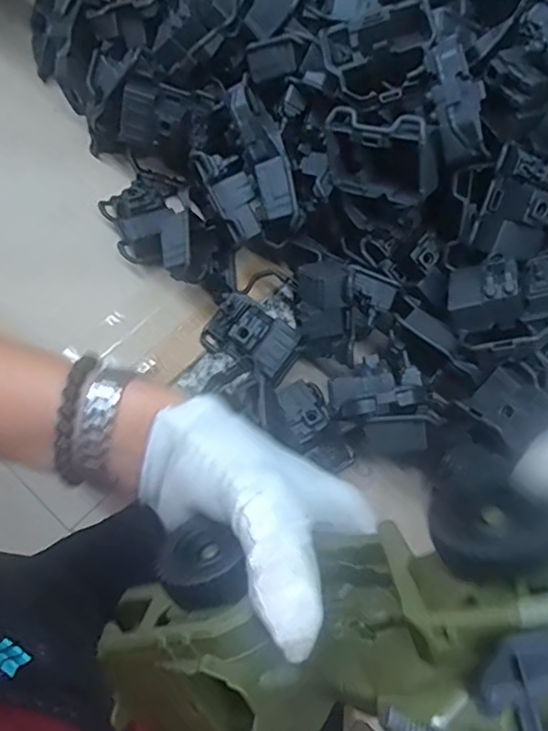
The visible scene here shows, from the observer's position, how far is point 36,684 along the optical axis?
1.054ft

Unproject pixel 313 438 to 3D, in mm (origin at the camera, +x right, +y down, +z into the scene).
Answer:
(26, 48, 376)

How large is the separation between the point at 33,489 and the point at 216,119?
1.005 feet

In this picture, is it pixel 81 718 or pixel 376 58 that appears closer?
pixel 81 718

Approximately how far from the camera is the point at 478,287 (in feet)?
1.15

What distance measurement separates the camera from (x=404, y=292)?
0.40 meters

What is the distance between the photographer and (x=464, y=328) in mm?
360

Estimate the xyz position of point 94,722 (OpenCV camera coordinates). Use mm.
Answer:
(-101, 202, 322)

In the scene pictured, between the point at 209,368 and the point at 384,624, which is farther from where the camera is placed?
the point at 209,368

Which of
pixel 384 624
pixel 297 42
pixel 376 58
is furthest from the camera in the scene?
pixel 297 42

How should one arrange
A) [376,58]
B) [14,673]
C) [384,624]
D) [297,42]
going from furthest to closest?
[297,42], [376,58], [14,673], [384,624]

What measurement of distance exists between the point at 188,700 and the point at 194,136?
1.216 feet

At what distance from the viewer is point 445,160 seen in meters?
0.34

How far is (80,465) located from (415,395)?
195 mm

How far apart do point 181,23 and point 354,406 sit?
301mm

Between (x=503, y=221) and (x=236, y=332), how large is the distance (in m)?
0.19

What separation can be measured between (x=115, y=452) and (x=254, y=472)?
0.277ft

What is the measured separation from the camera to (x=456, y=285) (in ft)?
1.20

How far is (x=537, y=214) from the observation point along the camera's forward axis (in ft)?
1.13

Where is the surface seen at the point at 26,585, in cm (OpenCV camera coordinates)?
(-16.1, 14.4, 37.9)

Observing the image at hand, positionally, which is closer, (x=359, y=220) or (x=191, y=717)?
(x=191, y=717)

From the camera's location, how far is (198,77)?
455 millimetres

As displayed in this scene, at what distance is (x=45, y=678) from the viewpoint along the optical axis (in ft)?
1.07
